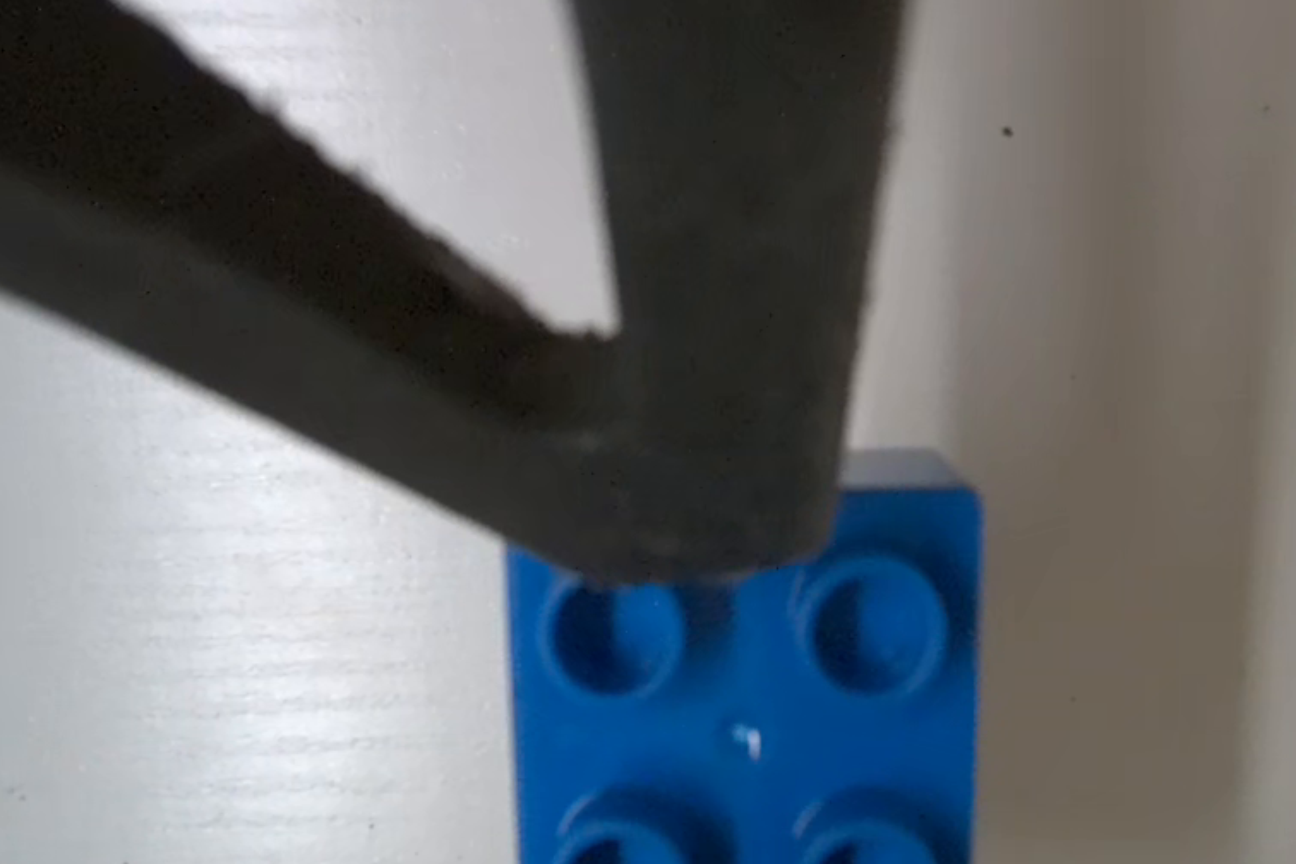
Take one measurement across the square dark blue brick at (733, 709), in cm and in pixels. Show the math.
Actual size ≈ 3.1 cm
Edges: (515, 709), (974, 709)
Apparent size = 974 - 515 = 459 px
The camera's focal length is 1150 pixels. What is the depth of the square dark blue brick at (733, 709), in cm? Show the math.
Depth = focal length × actual size / apparent size = 1150 × 3.1 / 459 = 7.8 cm
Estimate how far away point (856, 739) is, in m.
0.078
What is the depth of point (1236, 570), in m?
0.171
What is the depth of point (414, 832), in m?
0.183
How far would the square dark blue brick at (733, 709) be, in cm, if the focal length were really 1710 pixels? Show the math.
Depth = focal length × actual size / apparent size = 1710 × 3.1 / 459 = 11.5 cm
